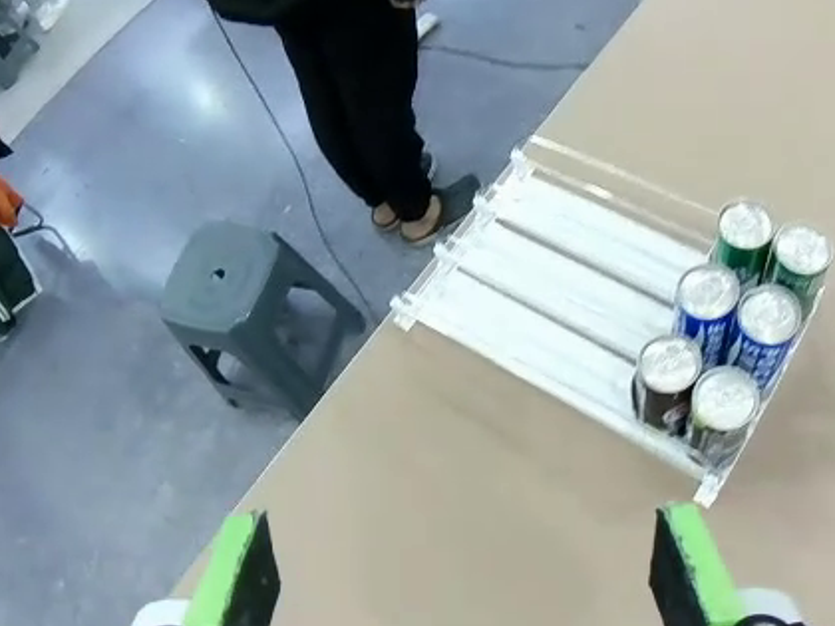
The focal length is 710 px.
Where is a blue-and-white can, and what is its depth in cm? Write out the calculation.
Location: (708, 293)
Edge pixels: (677, 313), (735, 317)
Span in the image = sqrt((735 - 677)**2 + (317 - 313)**2) = 58 px
Physical span ~ 4.8 cm
Distance from the camera = focal length * physical span / span in the image = 710 * 4.8 / 58 = 58.8 cm
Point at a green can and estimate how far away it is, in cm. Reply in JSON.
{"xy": [744, 235], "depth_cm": 57.8}
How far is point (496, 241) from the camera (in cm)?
79.5
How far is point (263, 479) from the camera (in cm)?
71.1
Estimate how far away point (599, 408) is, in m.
0.670
